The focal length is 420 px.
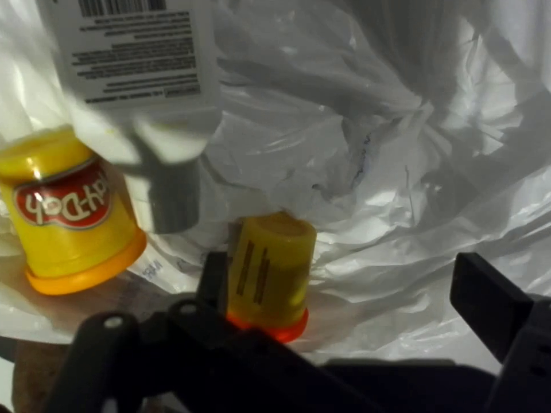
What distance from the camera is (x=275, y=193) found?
0.199 meters

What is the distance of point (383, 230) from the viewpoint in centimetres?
24.6

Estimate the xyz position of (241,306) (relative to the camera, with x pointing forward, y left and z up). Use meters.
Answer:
(0.204, 0.016, -0.049)

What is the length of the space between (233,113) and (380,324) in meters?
0.143

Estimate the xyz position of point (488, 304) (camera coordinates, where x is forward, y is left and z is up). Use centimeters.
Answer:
(13.6, -6.8, -3.1)

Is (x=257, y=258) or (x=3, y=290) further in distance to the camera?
(x=257, y=258)

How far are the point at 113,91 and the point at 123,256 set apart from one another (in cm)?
6.7

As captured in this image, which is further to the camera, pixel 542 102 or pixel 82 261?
pixel 542 102

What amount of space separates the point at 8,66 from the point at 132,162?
6.6 centimetres

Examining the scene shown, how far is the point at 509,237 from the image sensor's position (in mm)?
259

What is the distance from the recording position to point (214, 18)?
0.159 metres

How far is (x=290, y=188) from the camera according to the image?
0.197 metres

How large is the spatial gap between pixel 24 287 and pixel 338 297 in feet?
0.522

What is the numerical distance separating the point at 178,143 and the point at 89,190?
3.9 centimetres

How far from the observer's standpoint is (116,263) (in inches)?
6.70

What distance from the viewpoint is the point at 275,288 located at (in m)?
0.198

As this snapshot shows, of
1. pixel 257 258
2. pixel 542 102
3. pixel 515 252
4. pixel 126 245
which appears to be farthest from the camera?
pixel 515 252

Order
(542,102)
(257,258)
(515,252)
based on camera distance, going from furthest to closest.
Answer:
(515,252)
(542,102)
(257,258)

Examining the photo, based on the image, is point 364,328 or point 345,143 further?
point 364,328

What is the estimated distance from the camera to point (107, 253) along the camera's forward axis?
16.8cm

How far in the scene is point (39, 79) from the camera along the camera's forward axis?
17.3cm

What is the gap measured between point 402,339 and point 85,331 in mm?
187

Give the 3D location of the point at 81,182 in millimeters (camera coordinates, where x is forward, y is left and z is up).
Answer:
(158, 74, 9)
